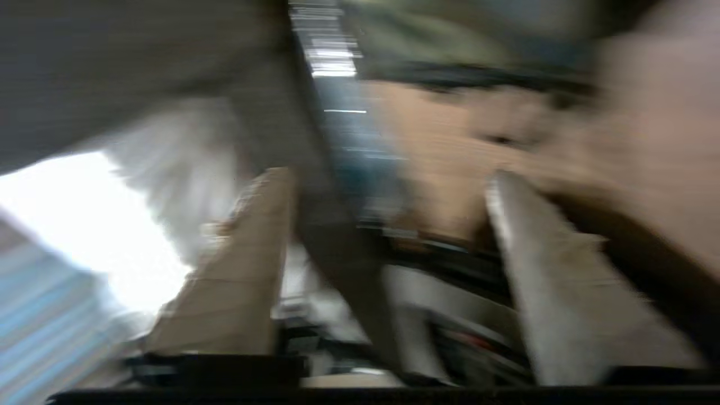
### which of the surface at column 505, row 53 and the surface at column 439, row 67 does the camera see from farther away
the surface at column 439, row 67

### What's the distance from my viewpoint to the surface at column 554, row 57?
382 mm

### How far off is the surface at column 582, row 43 from whoever took this picture?
359 mm

### Distance of the surface at column 463, row 28 from the lens?
414 mm

